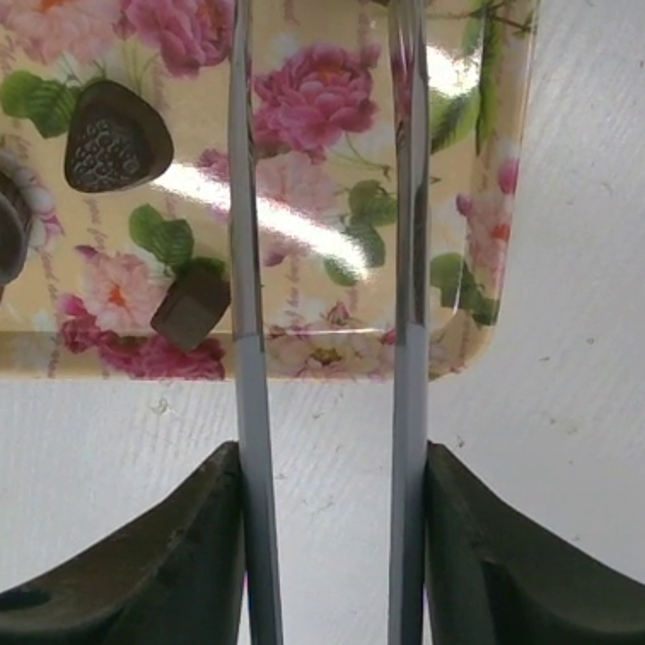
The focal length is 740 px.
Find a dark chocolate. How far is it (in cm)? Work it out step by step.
Position in the image: (198, 297)
Endpoints: (171, 340), (216, 271)
Apparent size = sqrt((216 - 171)**2 + (340 - 271)**2) = 82 px
Actual size ~ 2.6 cm
Distance from the camera = focal length * actual size / apparent size = 740 * 2.6 / 82 = 23.5 cm
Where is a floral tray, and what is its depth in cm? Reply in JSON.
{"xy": [82, 16], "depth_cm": 20.2}
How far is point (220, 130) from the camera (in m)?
0.218
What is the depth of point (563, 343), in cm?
26.1
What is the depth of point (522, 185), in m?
0.230
